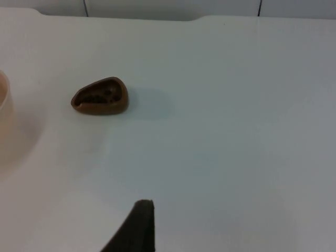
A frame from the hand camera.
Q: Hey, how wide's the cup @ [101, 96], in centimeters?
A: ~5.9 cm.
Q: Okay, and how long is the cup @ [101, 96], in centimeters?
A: ~9.0 cm.
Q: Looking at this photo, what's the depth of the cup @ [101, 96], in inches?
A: ~20.9 in.
